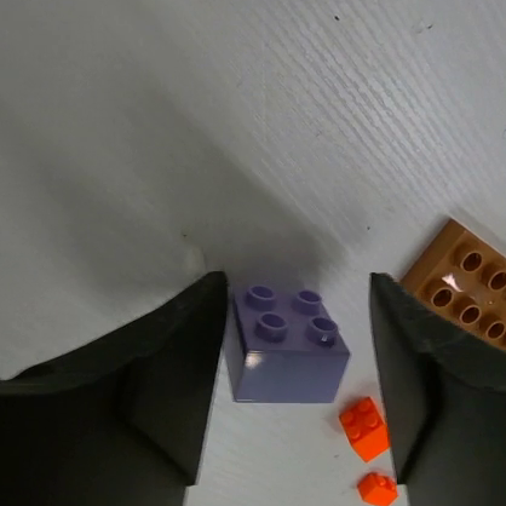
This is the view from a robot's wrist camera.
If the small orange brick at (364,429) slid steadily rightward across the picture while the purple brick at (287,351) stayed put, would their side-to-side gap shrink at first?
no
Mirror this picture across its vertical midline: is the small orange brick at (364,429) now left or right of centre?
left
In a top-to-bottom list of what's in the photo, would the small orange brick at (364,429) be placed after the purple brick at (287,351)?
yes
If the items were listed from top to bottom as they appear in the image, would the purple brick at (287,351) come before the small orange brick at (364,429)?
yes
